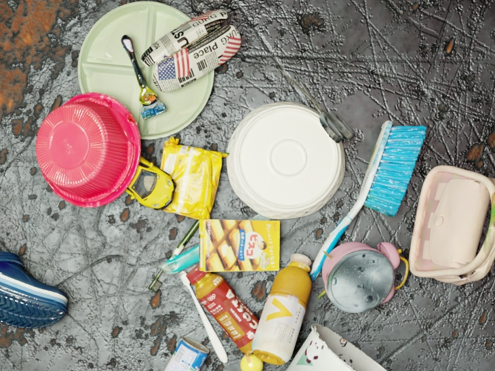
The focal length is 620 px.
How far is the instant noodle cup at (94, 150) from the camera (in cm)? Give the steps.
Edges: (88, 92), (88, 207)
Actual span parallel to the image plane ≈ 18.6 cm
Span in pixels = 207 − 92 = 115 px
Distance from the camera = focal length × actual span ÷ span in pixels = 620 × 18.6 ÷ 115 = 100.3 cm
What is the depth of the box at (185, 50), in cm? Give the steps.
Edges: (152, 79), (239, 31)
Actual span parallel to the image plane ≈ 16.2 cm
Span in pixels = √((239 − 152)² + (79 − 31)²) = 99 px
Distance from the camera = focal length × actual span ÷ span in pixels = 620 × 16.2 ÷ 99 = 101.5 cm
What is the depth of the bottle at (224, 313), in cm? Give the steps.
Edges: (187, 272), (251, 350)
Actual span parallel to the image plane ≈ 17.2 cm
Span in pixels = √((251 − 187)² + (350 − 272)²) = 101 px
Distance from the camera = focal length × actual span ÷ span in pixels = 620 × 17.2 ÷ 101 = 105.6 cm
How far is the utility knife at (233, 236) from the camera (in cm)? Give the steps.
Edges: (159, 265), (278, 262)
Actual span parallel to the image plane ≈ 20.6 cm
Span in pixels = √((278 − 159)² + (265 − 262)²) = 119 px
Distance from the camera = focal length × actual span ÷ span in pixels = 620 × 20.6 ÷ 119 = 107.3 cm
